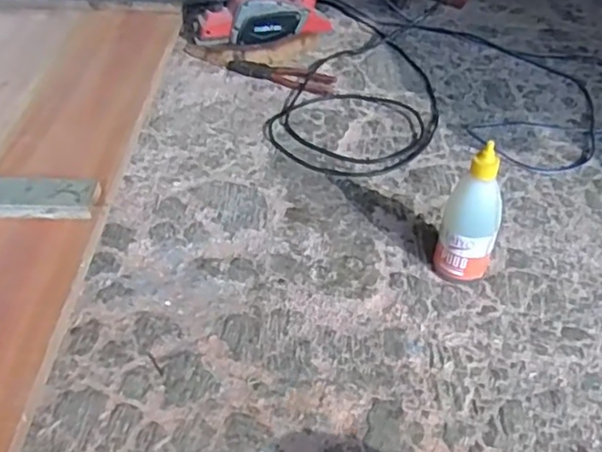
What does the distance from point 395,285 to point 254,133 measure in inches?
15.80

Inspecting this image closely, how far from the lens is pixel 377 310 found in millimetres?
776

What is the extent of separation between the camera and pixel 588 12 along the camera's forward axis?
1.413m

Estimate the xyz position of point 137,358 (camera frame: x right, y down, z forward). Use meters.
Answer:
(-0.179, 0.146, 0.708)

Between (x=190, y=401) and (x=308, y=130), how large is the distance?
1.808ft

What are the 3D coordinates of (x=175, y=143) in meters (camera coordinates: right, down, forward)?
(-0.203, -0.133, 1.039)

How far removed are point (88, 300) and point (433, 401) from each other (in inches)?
16.40

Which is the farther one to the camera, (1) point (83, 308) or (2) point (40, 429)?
(1) point (83, 308)

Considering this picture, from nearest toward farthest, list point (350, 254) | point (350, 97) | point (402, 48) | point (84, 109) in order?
1. point (350, 254)
2. point (84, 109)
3. point (350, 97)
4. point (402, 48)

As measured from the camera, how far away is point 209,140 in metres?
1.053

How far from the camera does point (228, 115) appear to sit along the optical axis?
1.120 m

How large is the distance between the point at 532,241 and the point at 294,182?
0.346m

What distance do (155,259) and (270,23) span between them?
0.597 m

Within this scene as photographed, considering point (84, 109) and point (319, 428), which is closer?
point (319, 428)

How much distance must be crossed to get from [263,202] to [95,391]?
1.191 feet

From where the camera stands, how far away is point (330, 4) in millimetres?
1443

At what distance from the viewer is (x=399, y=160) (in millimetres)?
1013

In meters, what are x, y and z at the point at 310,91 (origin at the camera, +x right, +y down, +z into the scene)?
(0.018, -0.243, 1.163)

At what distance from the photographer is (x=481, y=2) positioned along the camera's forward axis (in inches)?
58.16

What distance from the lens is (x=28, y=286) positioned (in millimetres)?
688

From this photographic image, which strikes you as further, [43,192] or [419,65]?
[419,65]

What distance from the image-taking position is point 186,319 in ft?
2.486

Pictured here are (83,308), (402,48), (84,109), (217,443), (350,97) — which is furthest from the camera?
(402,48)
